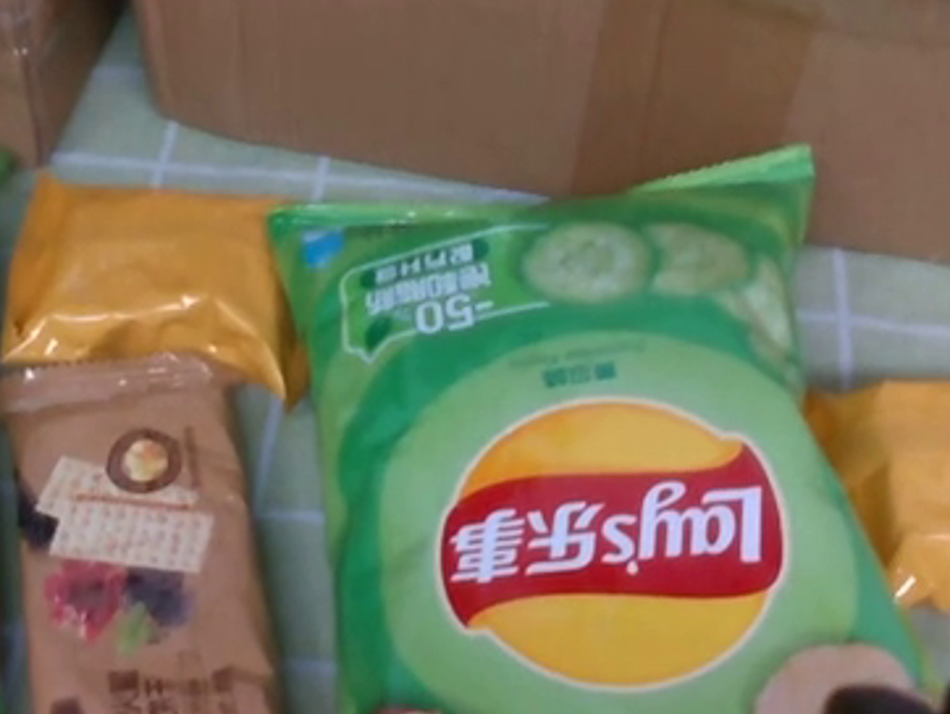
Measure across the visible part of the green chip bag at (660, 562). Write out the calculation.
Actual size ≈ 10.6 cm
Endpoints: (338, 586), (867, 548)
Size in pixels = √((867 − 338)² + (586 − 548)²) = 530 px
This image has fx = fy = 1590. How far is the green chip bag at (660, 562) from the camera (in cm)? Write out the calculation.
Distance from the camera = focal length × actual size / size in pixels = 1590 × 10.6 / 530 = 31.8 cm
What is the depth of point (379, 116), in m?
0.449
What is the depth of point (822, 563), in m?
0.312
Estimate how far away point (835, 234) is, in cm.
43.7
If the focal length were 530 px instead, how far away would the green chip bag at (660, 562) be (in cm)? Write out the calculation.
Distance from the camera = focal length × actual size / size in pixels = 530 × 10.6 / 530 = 10.6 cm
